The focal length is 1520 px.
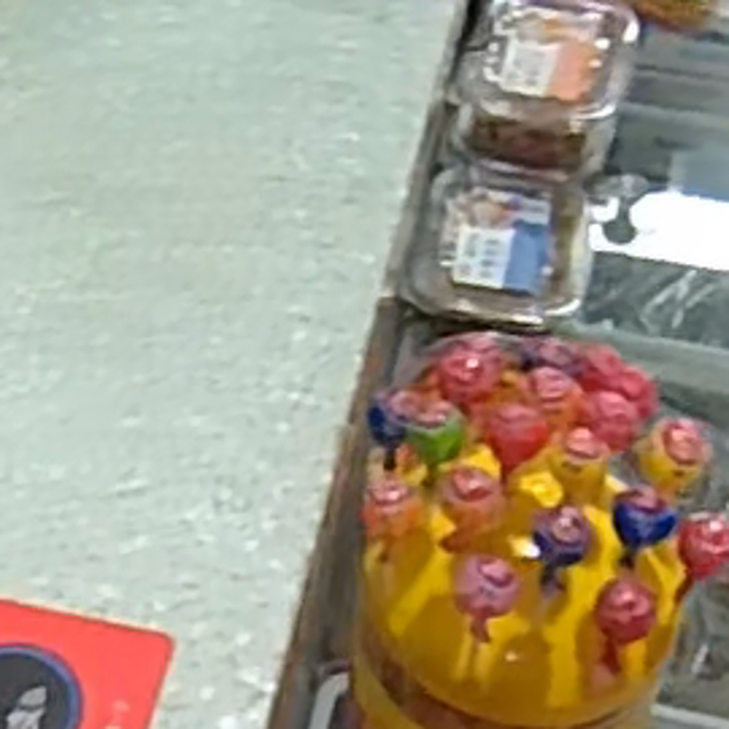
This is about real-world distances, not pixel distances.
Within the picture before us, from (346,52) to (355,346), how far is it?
221 millimetres

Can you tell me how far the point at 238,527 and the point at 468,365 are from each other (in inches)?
4.95

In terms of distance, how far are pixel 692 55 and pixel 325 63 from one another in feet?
2.19

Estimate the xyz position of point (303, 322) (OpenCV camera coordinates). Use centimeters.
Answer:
(-2.7, -1.8, 66.6)

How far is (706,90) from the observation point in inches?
54.90

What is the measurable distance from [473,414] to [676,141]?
0.85 meters

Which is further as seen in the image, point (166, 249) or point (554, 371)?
point (166, 249)

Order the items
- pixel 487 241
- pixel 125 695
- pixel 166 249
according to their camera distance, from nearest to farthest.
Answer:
pixel 125 695, pixel 166 249, pixel 487 241

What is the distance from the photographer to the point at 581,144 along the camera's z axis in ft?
3.85

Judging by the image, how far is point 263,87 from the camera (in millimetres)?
788

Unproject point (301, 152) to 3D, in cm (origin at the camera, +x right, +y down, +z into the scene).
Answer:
(-3.1, -10.5, 75.3)

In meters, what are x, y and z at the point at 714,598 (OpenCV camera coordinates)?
(0.223, 0.149, 1.018)

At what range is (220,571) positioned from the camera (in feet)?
1.88

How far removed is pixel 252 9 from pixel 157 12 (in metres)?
0.05

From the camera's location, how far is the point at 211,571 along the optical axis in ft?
1.88

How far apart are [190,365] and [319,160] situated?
0.499 ft

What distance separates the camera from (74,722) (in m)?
0.52

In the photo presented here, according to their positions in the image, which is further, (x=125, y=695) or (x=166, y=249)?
(x=166, y=249)

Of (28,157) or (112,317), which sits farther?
(28,157)

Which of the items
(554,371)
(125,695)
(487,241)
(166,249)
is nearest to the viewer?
(125,695)

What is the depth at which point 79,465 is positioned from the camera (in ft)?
1.98

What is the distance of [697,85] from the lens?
1.39 metres

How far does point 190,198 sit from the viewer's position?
722 mm
